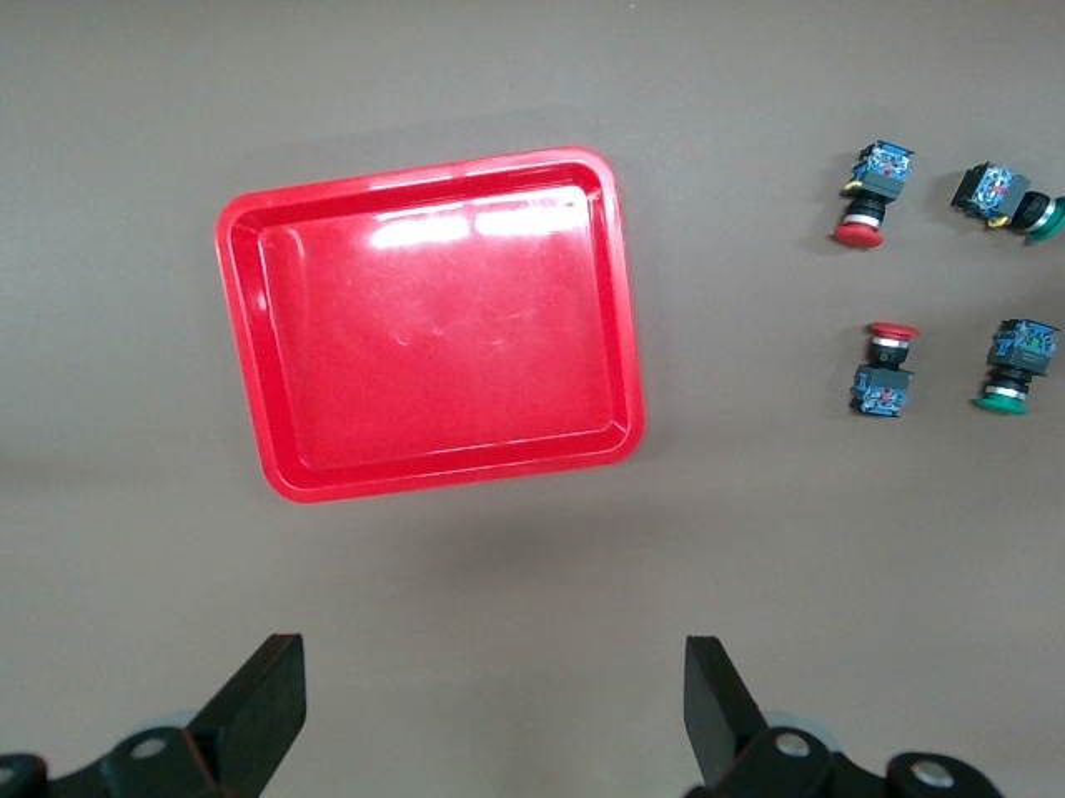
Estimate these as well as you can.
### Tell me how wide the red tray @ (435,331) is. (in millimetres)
323

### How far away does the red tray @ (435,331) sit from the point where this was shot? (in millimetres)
558

